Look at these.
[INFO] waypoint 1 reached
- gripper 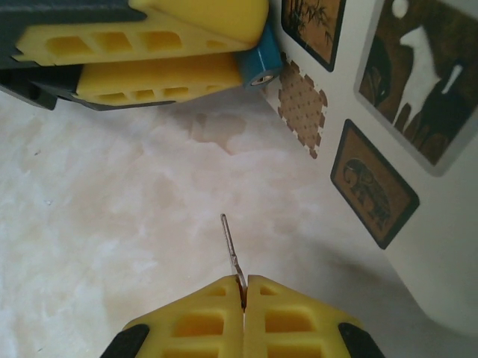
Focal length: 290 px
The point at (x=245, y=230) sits 0.15 meters from the camera.
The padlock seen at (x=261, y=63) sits 0.09 meters from the camera.
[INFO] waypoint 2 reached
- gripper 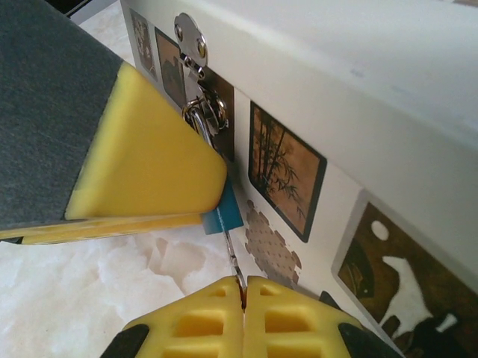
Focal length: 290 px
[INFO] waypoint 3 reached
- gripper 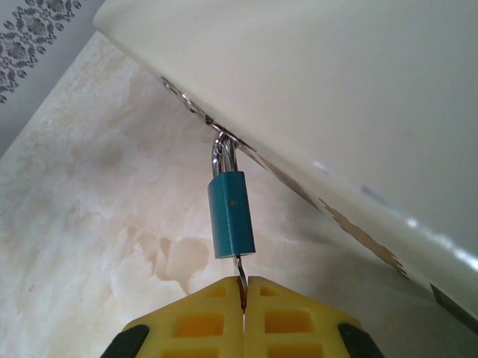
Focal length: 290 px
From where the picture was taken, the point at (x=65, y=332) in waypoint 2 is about 0.17 meters away.
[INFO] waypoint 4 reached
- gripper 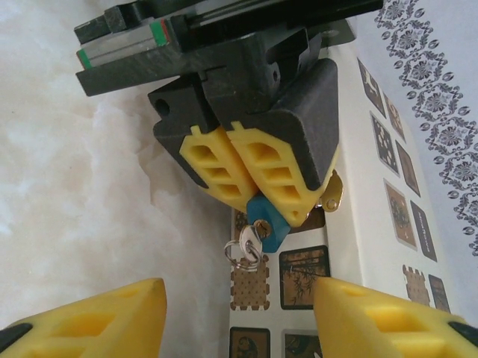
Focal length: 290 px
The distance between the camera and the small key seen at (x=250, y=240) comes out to 0.12 meters.
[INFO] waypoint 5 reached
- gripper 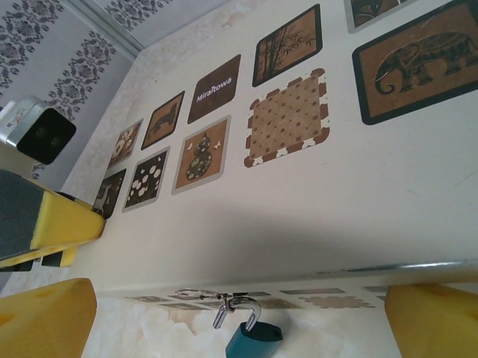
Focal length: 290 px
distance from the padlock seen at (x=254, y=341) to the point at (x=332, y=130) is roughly 0.12 meters
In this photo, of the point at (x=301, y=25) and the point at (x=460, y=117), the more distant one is the point at (x=301, y=25).
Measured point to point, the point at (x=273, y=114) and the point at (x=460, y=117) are 0.07 meters apart.
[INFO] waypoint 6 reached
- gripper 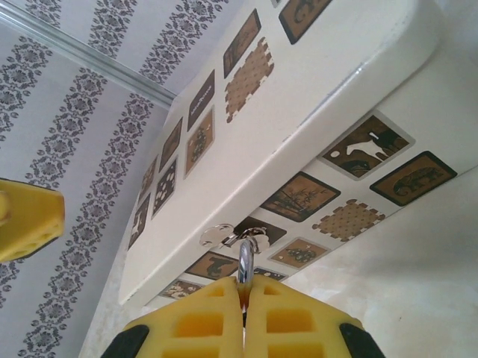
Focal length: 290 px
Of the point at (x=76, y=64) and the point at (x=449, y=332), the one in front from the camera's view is the point at (x=449, y=332).
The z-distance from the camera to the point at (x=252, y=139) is 0.13 meters.
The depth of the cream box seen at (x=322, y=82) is 0.10 meters.
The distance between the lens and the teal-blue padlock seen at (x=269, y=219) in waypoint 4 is 0.12 meters.
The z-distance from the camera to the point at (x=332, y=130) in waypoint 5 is 0.10 meters.
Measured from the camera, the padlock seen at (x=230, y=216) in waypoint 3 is 0.09 meters away.
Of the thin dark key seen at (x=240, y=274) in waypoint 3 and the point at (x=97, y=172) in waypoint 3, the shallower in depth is the thin dark key seen at (x=240, y=274) in waypoint 3.
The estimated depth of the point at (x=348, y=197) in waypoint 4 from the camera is 0.14 meters.
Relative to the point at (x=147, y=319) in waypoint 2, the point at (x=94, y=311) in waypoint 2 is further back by 0.11 meters.
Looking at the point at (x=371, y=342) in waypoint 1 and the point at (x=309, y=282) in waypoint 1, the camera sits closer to the point at (x=371, y=342) in waypoint 1.
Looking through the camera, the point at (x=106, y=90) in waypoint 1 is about 0.10 meters away.
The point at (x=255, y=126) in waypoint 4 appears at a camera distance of 0.09 meters.
